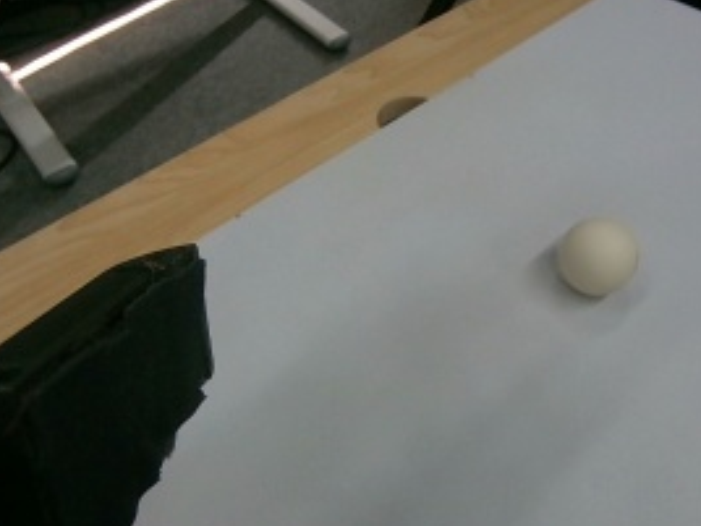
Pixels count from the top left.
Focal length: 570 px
the ball distance to camera = 27.9 cm
the ball width = 4.3 cm
